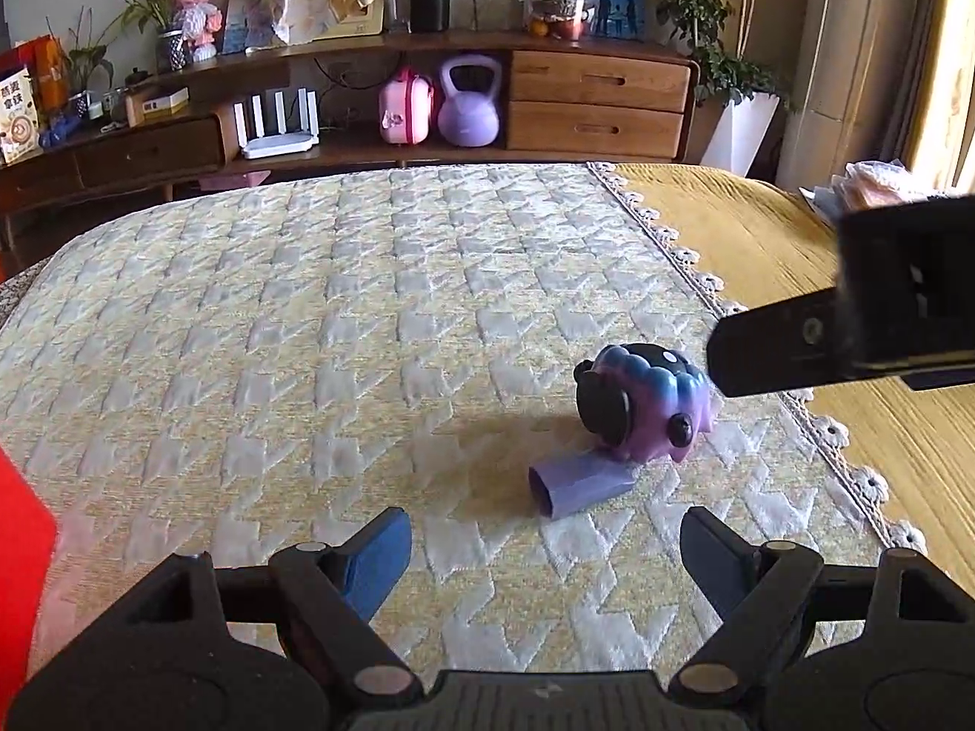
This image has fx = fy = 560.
With the gripper opened to 0.3 inches, will the small purple block at pixel [567, 484] fit between the fingers? no
